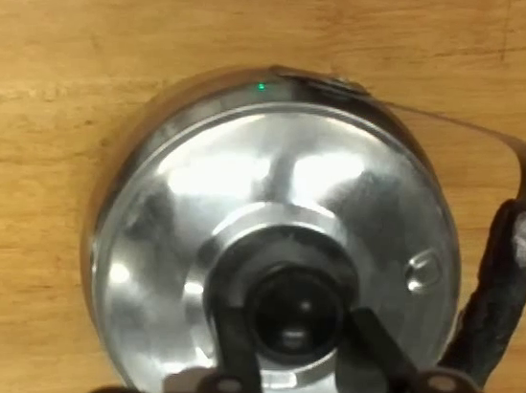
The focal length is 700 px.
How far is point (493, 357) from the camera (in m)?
0.22
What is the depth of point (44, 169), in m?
0.25
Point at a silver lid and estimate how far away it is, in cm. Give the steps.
Location: (270, 152)
Opposite edges: (87, 246), (445, 204)
Size in pixels = sqrt((445 - 87)^2 + (246 - 204)^2) = 360 px
Real size ≈ 9.1 cm
Distance = focal length * real size / size in pixels = 700 * 9.1 / 360 = 17.7 cm
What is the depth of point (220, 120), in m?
0.17
